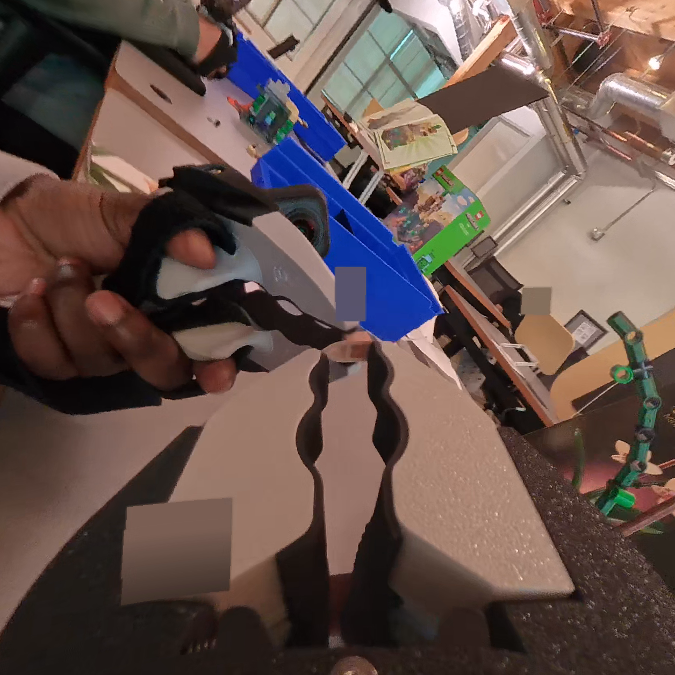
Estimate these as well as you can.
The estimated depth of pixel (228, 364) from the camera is seven inches.
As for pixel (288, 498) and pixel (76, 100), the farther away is pixel (76, 100).
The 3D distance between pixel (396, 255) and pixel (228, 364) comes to twenty-seven inches.
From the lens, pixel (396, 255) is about thirty-two inches away.
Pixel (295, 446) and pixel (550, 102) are two hundred thirty-six inches apart.
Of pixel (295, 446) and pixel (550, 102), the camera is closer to pixel (295, 446).
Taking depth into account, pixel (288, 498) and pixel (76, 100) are forty inches apart.
